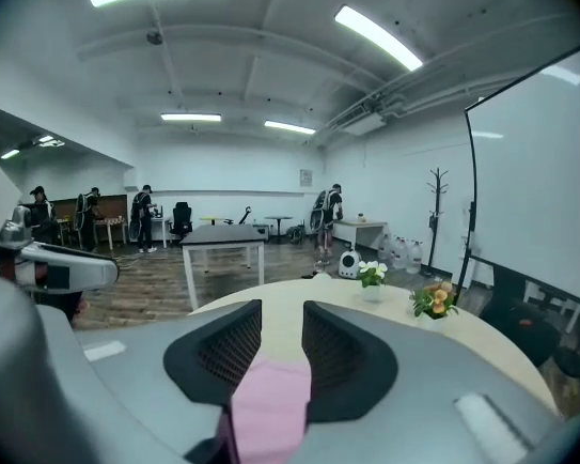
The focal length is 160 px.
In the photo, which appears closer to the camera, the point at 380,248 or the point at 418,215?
the point at 418,215

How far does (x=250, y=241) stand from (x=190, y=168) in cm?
371.4

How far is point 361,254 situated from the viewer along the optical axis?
3.417 m

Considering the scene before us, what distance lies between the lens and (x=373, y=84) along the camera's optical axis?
7.066 ft

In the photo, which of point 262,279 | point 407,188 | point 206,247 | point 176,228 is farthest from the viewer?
point 176,228

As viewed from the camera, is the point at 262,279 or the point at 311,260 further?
the point at 311,260

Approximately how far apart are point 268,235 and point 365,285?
428.0cm

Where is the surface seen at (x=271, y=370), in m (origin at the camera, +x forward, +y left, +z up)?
(0.270, 0.034, -0.278)

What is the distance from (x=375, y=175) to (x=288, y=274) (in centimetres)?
290.5

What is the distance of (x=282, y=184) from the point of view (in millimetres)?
4815

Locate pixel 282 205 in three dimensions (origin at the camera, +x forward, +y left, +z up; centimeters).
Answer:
(493.4, 23.1, 81.0)

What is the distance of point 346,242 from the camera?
4524 millimetres

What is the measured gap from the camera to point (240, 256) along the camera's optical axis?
3.329m

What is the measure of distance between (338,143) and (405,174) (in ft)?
8.393

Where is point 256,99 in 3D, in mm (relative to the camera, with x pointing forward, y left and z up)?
(2851, 705, 2869)

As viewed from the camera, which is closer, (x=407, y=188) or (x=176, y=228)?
(x=407, y=188)

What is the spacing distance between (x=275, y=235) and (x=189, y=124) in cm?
394.3

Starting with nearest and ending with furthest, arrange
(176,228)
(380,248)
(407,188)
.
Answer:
(407,188)
(380,248)
(176,228)

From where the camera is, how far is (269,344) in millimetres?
359

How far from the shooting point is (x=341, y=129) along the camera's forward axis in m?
3.365

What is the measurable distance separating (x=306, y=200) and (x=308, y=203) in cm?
13.2

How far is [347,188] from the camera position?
4.284 m

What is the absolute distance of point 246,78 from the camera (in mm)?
2192
